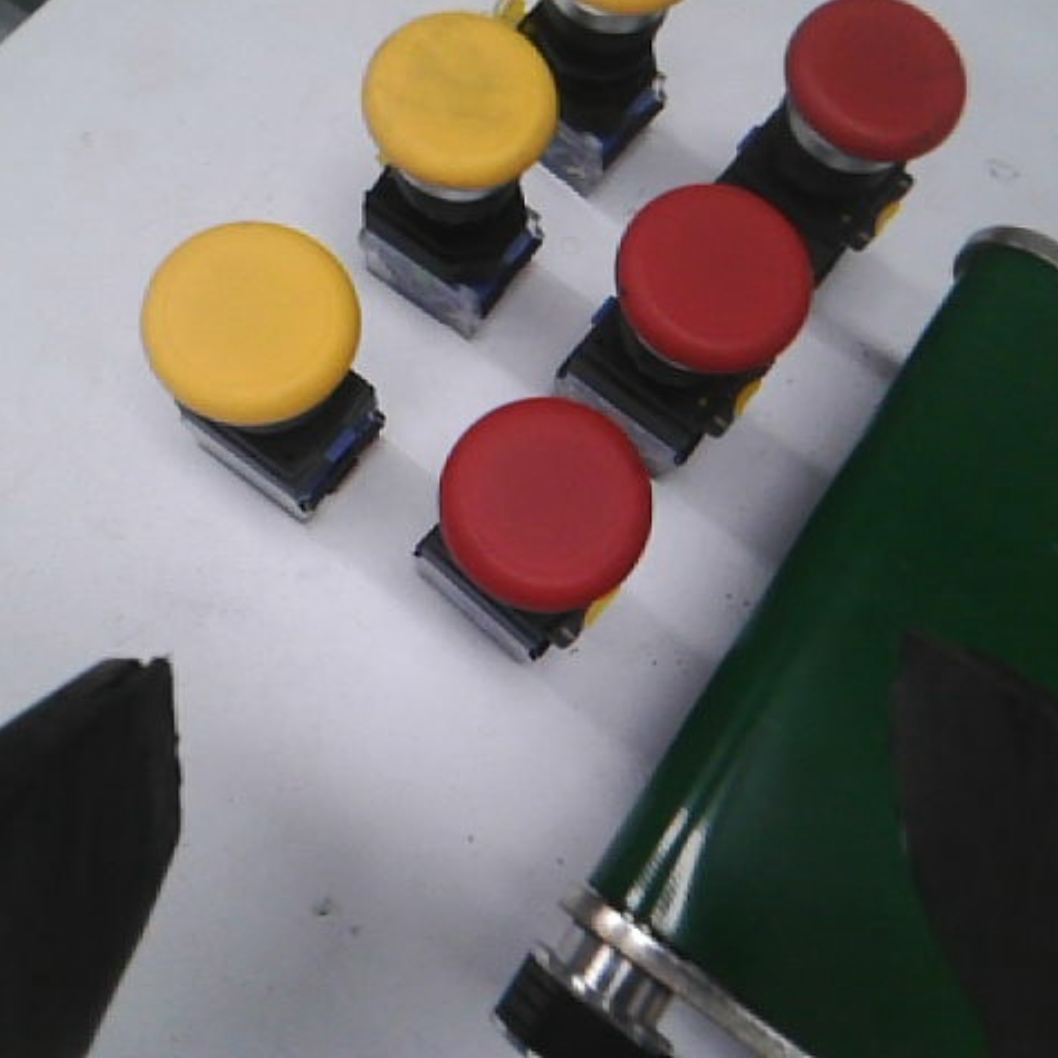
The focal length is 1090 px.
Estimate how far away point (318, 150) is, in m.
0.289
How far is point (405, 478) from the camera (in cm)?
26.7
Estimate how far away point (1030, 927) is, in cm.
8.5
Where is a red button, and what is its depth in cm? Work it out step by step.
Position in the image: (543, 478)
Edge pixels: (545, 398), (545, 610)
Size in the image = 610 - 398 = 212 px
Real size: about 3.8 cm
Depth = focal length * real size / size in the image = 1090 * 3.8 / 212 = 19.5 cm
